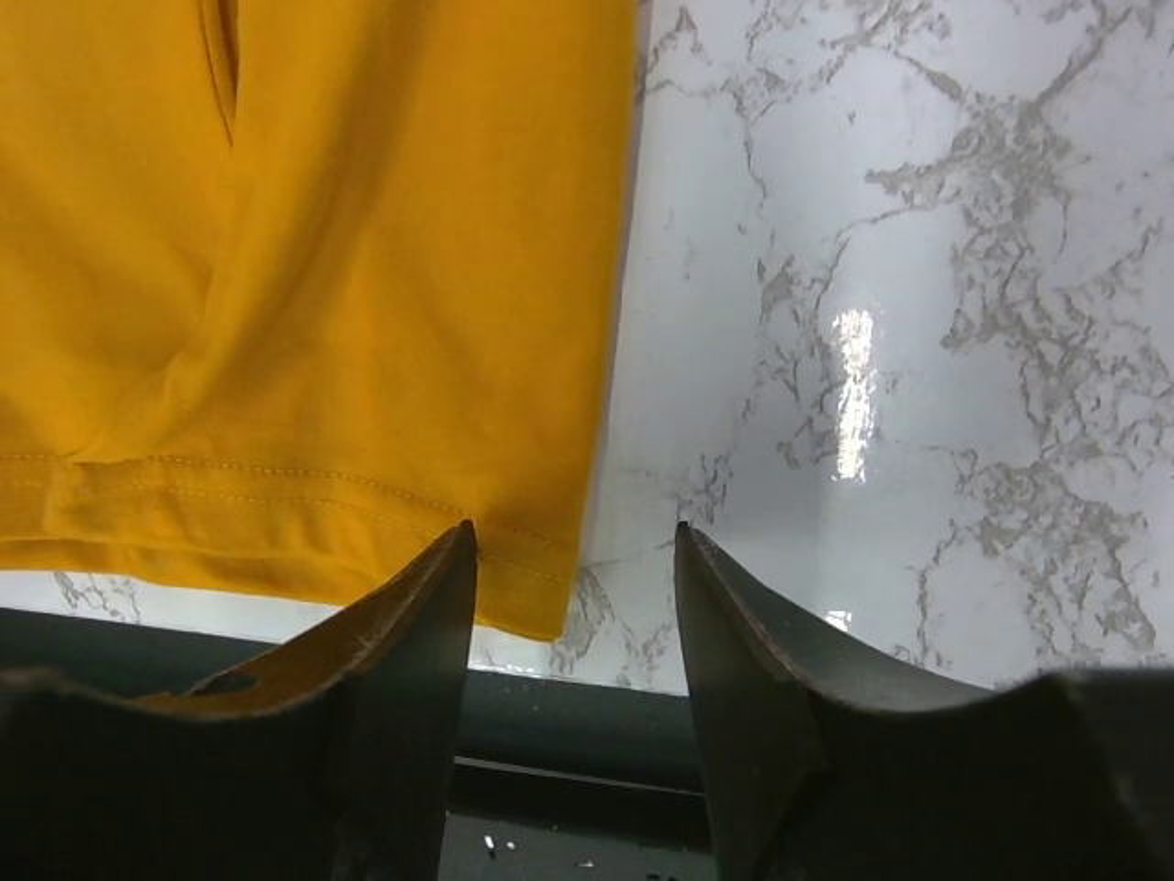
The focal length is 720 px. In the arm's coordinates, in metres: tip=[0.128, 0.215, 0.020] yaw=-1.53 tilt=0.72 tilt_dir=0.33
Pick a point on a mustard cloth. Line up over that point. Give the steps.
Mustard cloth: at (312, 230)
Spot straight below the gripper: (584, 529)
Error right in the picture ≈ -0.054 m
Error up in the picture ≈ 0.064 m
Picture right, in the arm's axes = (cos(yaw), sin(yaw)) = (cos(-1.53), sin(-1.53)) = (0.041, -0.999)
Picture up, in the arm's axes = (-sin(yaw), cos(yaw)) = (0.999, 0.041)
Move = error right * picture right + error up * picture up = -0.054 * (0.041, -0.999) + 0.064 * (0.999, 0.041) = (0.062, 0.057) m
Goal = tip + move = (0.128, 0.215) + (0.062, 0.057) = (0.190, 0.272) m
Length of the move = sqrt(0.062^2 + 0.057^2) = 0.084 m
Lined up to begin with (within 0.02 m)? 0.084 >= 0.02, so no
